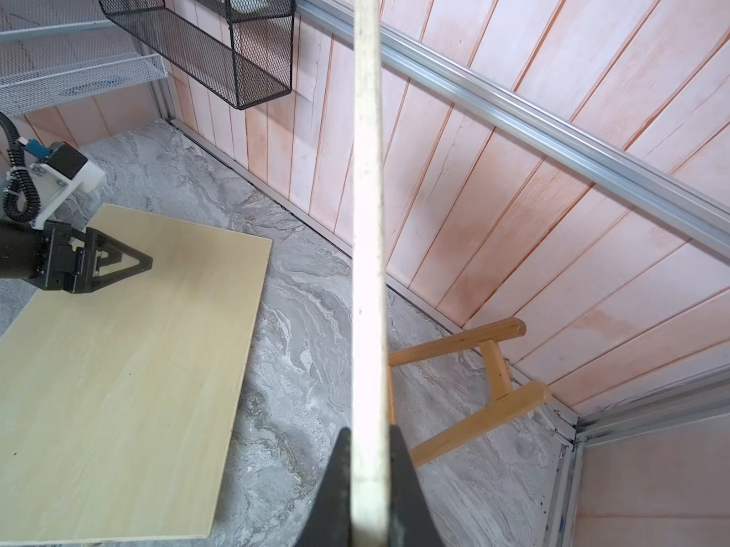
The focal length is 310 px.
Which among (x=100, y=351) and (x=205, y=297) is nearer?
(x=100, y=351)

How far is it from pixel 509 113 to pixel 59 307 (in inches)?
26.02

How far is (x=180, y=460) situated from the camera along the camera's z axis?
393 millimetres

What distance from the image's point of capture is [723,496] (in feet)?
1.159

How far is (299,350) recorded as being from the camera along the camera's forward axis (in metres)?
0.535

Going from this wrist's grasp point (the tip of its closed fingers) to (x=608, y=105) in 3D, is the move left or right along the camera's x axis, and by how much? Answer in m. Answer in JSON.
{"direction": "right", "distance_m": 0.268}

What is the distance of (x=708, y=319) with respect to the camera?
38.1 cm

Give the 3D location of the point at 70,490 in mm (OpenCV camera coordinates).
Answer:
(-328, 226, 352)

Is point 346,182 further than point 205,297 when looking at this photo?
Yes

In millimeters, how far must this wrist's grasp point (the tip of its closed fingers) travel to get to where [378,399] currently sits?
32

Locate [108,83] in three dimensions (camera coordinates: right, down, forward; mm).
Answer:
(-524, -364, 634)

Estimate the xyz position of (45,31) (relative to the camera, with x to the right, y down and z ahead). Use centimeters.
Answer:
(-57.4, -40.7, 55.7)

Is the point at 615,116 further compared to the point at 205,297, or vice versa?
the point at 205,297

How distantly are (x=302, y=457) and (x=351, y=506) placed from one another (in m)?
0.440

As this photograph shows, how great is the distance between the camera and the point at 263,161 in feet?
2.438

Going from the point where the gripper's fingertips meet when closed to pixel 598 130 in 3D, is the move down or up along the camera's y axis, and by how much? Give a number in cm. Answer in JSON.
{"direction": "up", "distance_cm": 20.5}

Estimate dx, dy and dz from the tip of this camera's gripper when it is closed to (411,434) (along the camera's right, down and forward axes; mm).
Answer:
(72, 191, 397)

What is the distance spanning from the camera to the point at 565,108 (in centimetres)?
35.5

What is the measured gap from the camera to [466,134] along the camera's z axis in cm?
43.8

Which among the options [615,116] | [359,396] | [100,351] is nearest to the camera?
[359,396]

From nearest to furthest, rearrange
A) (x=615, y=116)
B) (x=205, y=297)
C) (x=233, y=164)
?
(x=615, y=116), (x=205, y=297), (x=233, y=164)

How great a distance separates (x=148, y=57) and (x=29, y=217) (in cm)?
55.9

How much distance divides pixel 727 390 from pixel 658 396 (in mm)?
92

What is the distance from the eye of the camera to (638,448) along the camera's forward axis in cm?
47.7

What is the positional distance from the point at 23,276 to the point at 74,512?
0.243 meters

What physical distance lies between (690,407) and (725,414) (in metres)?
0.031

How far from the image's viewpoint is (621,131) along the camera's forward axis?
0.335m
